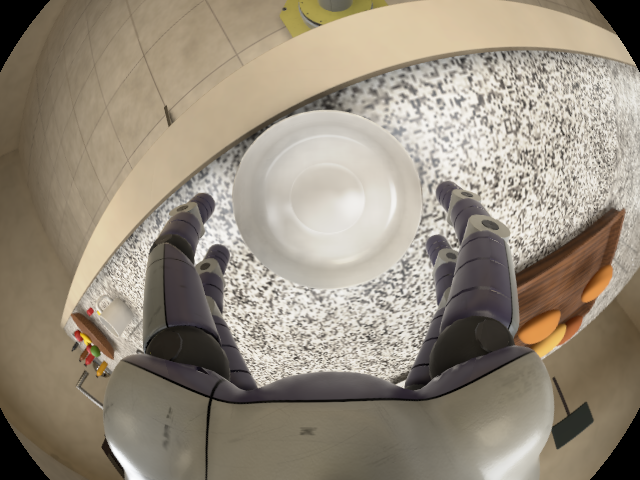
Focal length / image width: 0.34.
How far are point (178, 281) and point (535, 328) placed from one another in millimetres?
504

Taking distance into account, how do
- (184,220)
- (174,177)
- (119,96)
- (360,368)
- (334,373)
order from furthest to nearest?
(119,96), (360,368), (174,177), (184,220), (334,373)

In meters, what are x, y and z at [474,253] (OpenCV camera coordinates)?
(0.069, 0.006, 0.081)

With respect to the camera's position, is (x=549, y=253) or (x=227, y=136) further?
(x=549, y=253)

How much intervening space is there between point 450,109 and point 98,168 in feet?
8.361

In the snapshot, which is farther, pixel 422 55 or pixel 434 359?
pixel 422 55

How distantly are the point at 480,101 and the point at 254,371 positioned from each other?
2.397 ft

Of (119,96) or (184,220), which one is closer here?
(184,220)

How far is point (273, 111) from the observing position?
0.615ft

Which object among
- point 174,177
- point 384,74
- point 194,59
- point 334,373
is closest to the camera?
point 334,373

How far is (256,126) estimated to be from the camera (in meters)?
0.196

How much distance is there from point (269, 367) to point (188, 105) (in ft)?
4.796

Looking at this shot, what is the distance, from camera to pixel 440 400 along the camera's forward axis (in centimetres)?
3.5

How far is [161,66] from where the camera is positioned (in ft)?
2.793

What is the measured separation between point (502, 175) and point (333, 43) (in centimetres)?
26.6

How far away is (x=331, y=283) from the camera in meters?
0.266

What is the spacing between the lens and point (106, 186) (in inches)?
51.60

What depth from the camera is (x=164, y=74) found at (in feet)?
2.905

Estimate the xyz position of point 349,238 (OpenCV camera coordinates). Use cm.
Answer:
(3.7, -0.2, 27.2)

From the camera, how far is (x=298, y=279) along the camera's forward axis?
0.265 metres

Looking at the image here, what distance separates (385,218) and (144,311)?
0.798ft

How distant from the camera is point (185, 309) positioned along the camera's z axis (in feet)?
0.208

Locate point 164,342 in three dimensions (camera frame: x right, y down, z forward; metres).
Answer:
(-0.047, 0.031, 0.049)
